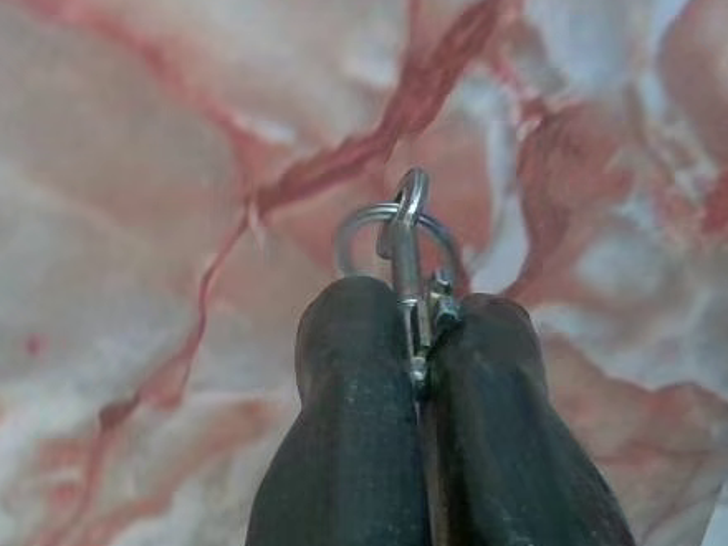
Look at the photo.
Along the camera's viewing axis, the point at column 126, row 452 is 19.8 cm out.
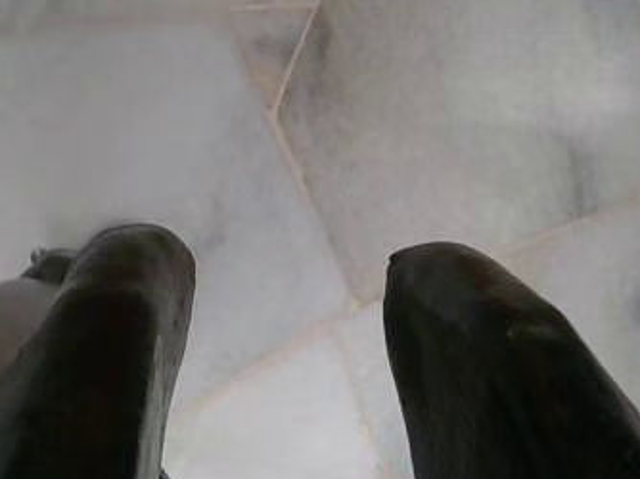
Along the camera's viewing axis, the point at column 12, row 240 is 58.3 cm out.
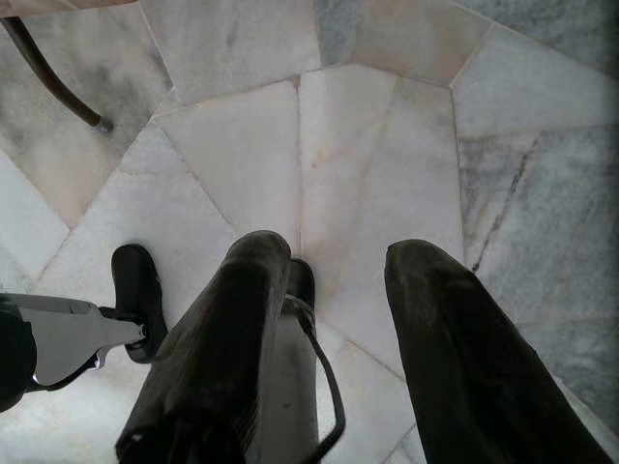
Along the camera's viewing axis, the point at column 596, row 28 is 59.7 cm out.
